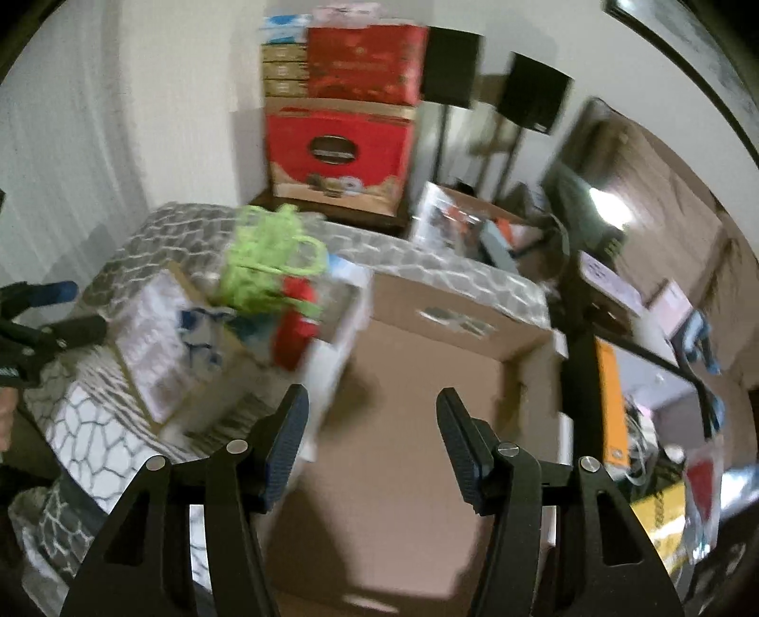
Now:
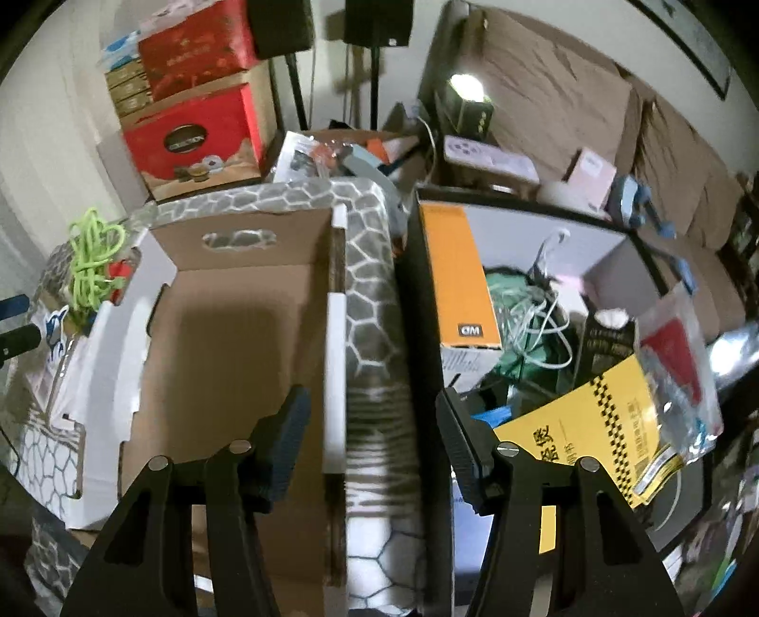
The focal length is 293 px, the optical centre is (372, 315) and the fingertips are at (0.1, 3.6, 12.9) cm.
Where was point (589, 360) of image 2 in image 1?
[655, 480]
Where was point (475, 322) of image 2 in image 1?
[619, 447]
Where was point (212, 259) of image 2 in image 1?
[416, 324]
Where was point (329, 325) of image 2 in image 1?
[563, 441]
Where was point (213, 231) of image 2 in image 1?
[438, 304]
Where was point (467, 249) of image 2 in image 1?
[616, 387]
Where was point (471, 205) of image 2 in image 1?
[619, 347]
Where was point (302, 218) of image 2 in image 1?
[528, 330]
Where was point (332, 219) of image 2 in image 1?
[552, 343]
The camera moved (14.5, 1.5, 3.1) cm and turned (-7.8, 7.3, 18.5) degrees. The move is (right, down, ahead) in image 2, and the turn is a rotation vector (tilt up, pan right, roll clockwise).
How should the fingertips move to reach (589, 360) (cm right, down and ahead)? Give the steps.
In image 1: (655, 480)
Lens distortion: too large to triangulate
Depth by eye: about 18.0 cm
Right of the camera: about 16.9 cm
Down from the camera: about 3.5 cm
Offset = (right, down, depth) - fingertips = (16.9, 3.5, 18.0) - (0.1, 3.6, 12.9) = (16.8, -0.1, 5.1) cm
Is that point where the fingertips would close? no
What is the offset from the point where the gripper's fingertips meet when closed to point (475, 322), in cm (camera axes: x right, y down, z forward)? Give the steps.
In image 1: (619, 447)
Lens distortion: too large to triangulate
Depth by eye: about 16.5 cm
Right of the camera: about 6.1 cm
Down from the camera: about 0.4 cm
Offset = (right, down, depth) - fingertips = (6.1, 0.4, 16.5) - (0.1, 3.6, 12.9) = (6.0, -3.2, 3.6) cm
Is that point where the fingertips would close? no
